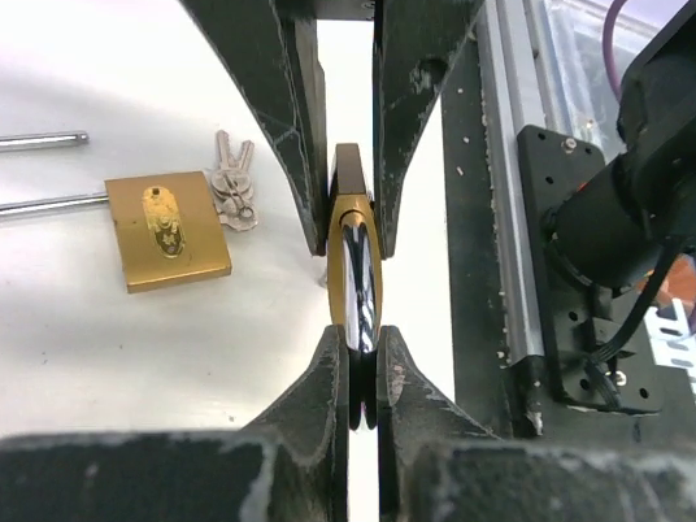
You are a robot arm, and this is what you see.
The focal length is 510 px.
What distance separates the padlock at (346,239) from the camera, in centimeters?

14.2cm.

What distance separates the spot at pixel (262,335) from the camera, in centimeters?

23.7cm.

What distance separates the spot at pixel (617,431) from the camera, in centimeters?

26.2cm.

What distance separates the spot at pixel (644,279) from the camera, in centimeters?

29.9cm.

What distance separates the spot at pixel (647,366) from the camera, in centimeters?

28.0cm.

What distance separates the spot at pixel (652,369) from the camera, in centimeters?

28.0cm.

